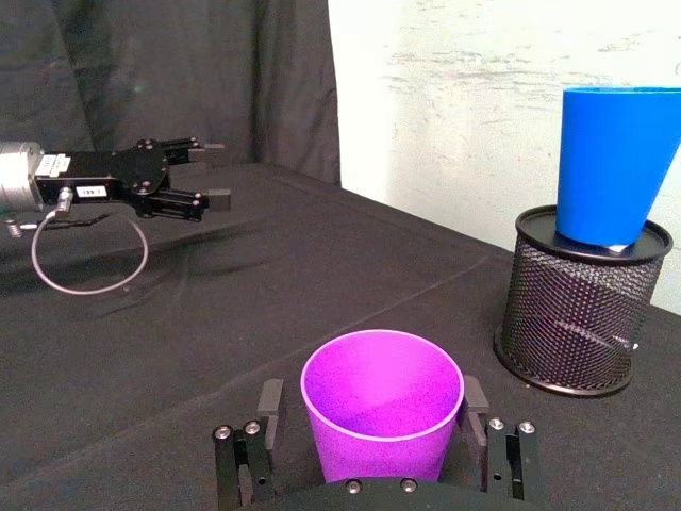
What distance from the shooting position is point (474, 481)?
0.211 metres

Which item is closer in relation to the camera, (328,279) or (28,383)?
(28,383)

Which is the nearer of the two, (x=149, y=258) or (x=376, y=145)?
(x=149, y=258)

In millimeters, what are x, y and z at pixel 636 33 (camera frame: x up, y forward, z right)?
(284, 530, 379)

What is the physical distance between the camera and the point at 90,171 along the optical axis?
34.2 centimetres

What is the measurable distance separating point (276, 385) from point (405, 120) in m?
0.871

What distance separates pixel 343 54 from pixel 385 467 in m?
1.021

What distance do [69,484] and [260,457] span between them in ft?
0.503

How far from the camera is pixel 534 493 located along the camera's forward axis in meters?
0.116

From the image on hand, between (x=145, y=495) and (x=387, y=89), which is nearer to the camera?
(x=145, y=495)

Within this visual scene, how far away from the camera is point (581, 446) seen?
0.228 metres

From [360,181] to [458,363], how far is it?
2.918ft

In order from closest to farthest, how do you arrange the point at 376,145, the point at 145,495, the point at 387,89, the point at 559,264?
the point at 145,495, the point at 559,264, the point at 387,89, the point at 376,145

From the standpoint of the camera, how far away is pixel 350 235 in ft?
1.679

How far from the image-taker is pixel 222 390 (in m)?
0.277

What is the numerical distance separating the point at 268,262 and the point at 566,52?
532mm

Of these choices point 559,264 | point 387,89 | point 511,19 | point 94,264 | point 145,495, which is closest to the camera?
point 145,495

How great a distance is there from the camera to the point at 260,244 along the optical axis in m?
0.495

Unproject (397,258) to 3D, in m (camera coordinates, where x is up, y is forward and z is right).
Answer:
(-0.002, 0.452, 0.062)

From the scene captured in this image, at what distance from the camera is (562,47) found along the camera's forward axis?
0.609 m

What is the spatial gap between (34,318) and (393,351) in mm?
344

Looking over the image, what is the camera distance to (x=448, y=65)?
0.793 meters

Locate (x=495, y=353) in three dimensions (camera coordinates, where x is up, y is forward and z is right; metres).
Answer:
(-0.071, 0.302, 0.113)
